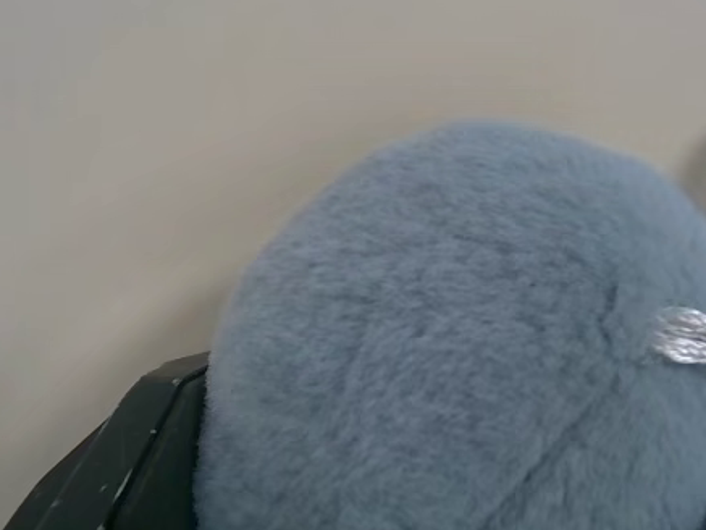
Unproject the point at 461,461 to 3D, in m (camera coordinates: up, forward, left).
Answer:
(-0.021, 0.065, -0.011)

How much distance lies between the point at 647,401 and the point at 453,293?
24 mm

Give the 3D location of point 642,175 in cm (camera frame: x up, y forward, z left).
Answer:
(1.2, 7.9, -3.7)

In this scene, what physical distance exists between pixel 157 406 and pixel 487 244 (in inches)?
1.65

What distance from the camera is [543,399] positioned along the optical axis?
66mm

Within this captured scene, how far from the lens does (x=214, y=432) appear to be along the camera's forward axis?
0.248ft

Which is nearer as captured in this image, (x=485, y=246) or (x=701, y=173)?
(x=485, y=246)

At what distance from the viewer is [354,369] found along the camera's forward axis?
7.1 cm

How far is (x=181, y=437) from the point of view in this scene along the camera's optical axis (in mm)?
72

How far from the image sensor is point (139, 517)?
63 mm

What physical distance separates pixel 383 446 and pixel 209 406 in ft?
0.075

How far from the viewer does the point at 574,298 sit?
70 mm

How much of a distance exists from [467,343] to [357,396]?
0.044 feet

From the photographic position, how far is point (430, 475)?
0.065 meters

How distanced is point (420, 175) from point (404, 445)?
0.033 meters

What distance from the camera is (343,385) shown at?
0.071 meters

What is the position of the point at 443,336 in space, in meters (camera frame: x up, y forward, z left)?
(-0.008, 0.070, -0.010)

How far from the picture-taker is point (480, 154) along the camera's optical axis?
80 mm

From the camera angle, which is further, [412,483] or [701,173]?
[701,173]

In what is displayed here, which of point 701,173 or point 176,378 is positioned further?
point 701,173

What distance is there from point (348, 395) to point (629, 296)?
0.110 feet
